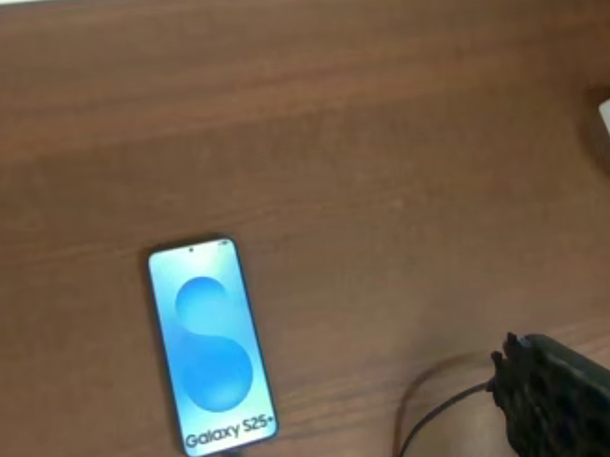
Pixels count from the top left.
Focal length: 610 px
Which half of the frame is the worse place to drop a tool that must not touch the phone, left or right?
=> left
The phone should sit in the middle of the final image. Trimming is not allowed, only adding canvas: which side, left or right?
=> left
